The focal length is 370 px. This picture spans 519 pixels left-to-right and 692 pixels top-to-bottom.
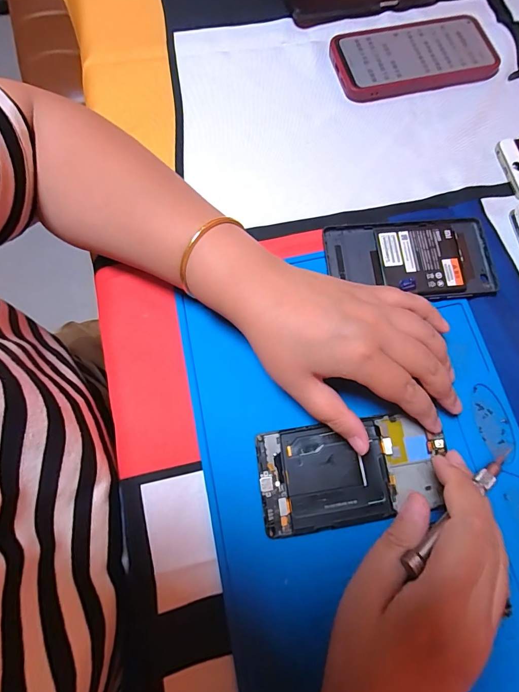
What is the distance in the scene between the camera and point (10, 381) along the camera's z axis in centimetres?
21.8

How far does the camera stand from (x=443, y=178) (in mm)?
314

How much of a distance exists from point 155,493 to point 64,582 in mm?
66

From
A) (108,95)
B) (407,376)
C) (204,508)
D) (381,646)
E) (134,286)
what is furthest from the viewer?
(108,95)

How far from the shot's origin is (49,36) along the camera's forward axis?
84.8cm

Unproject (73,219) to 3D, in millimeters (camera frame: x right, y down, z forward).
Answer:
(-128, -89, 260)

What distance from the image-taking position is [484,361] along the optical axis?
0.915 ft

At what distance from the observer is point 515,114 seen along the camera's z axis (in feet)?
1.056

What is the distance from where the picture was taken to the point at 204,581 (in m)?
0.257

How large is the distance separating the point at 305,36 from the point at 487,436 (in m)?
0.419

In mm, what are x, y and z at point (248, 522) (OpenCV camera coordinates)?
(-6, 115, 261)

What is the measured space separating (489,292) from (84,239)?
0.314 meters

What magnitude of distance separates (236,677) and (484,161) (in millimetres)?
438

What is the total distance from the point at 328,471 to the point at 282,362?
88 millimetres

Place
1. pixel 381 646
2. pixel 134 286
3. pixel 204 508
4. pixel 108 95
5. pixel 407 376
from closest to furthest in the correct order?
pixel 381 646, pixel 407 376, pixel 204 508, pixel 134 286, pixel 108 95

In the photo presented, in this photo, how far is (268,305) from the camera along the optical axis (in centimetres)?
23.3

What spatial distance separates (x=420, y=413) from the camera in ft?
0.788

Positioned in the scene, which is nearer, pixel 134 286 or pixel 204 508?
pixel 204 508

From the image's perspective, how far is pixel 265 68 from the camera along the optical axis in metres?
0.351

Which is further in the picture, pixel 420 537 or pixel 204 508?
pixel 204 508

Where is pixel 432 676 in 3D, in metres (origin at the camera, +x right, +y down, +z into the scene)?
(0.082, 0.153, 0.183)

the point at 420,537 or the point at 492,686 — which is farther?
the point at 492,686

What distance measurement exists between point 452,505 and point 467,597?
40 millimetres
